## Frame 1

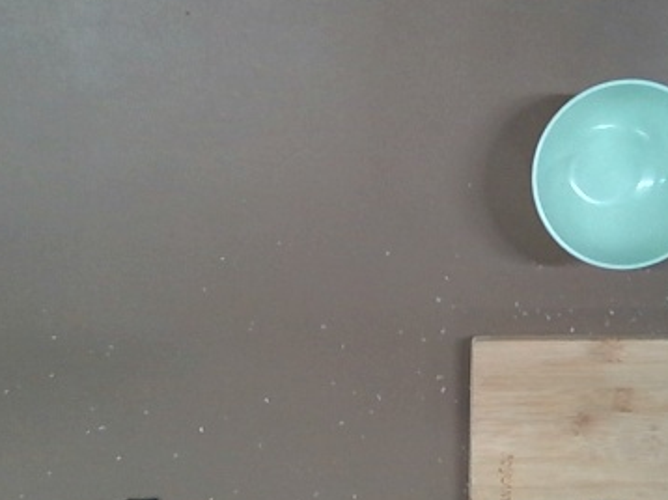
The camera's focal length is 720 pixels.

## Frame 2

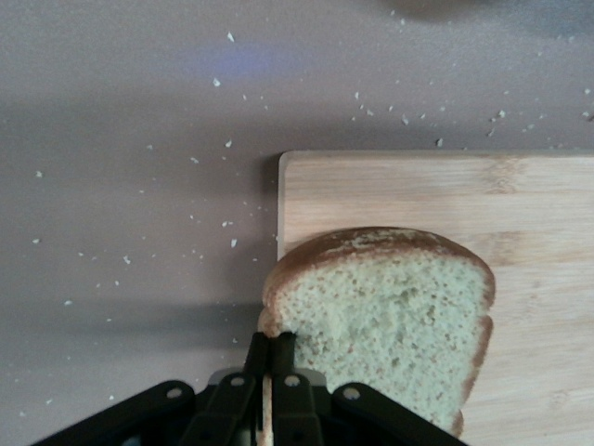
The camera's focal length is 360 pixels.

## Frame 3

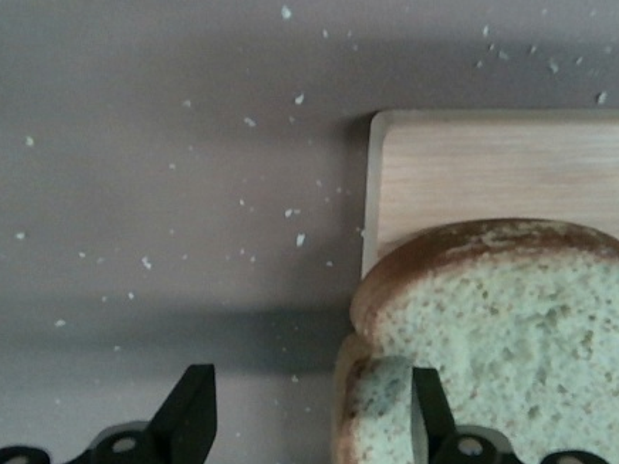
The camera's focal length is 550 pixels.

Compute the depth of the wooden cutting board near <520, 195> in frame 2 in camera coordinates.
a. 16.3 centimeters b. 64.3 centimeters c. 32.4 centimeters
a. 16.3 centimeters
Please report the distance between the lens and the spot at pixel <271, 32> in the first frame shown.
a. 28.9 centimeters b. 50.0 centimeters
b. 50.0 centimeters
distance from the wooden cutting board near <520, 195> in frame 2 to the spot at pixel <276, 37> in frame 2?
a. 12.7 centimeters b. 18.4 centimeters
a. 12.7 centimeters
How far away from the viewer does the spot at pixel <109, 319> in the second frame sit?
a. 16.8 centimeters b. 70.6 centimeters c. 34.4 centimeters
a. 16.8 centimeters
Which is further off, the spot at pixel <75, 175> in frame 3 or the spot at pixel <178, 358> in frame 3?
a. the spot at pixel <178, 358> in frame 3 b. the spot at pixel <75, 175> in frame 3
a. the spot at pixel <178, 358> in frame 3
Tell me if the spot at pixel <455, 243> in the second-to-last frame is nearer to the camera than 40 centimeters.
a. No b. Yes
b. Yes
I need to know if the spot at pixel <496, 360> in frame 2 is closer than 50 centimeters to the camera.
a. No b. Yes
b. Yes
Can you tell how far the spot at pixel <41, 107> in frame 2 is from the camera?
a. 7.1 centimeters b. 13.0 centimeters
b. 13.0 centimeters
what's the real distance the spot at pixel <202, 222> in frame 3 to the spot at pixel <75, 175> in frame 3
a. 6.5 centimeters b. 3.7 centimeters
b. 3.7 centimeters
